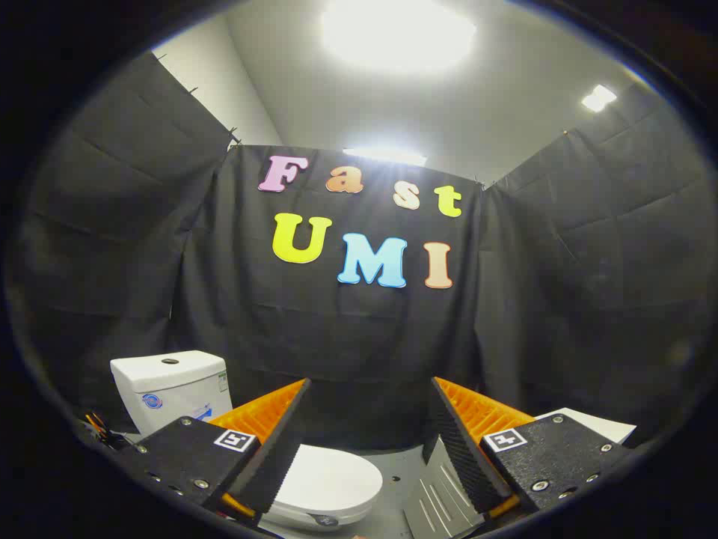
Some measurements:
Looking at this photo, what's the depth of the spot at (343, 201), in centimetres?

That's 143.4 cm.

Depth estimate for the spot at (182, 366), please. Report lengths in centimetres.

44.9 cm or so.

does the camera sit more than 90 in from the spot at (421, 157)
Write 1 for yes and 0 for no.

1

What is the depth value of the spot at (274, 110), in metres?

Close to 2.482 m.

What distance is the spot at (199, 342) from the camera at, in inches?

The depth is 38.9 in.

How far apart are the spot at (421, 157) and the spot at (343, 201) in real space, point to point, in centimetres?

approx 213.2 cm

